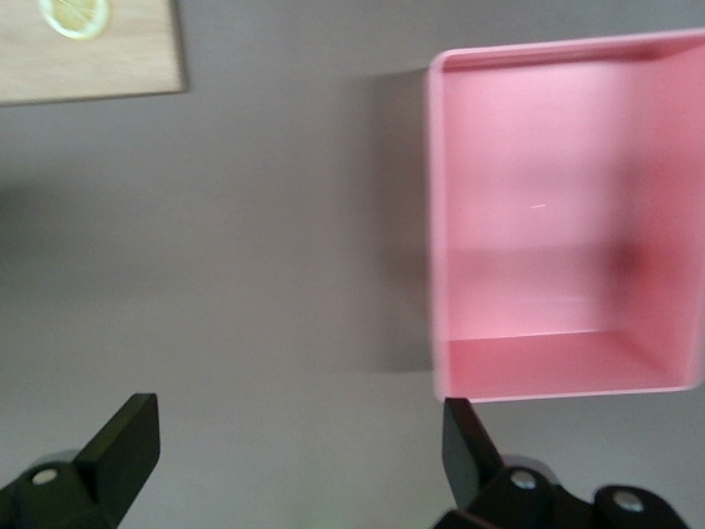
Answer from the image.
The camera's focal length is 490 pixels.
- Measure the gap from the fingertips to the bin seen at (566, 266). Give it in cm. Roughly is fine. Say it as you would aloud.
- forty-five centimetres
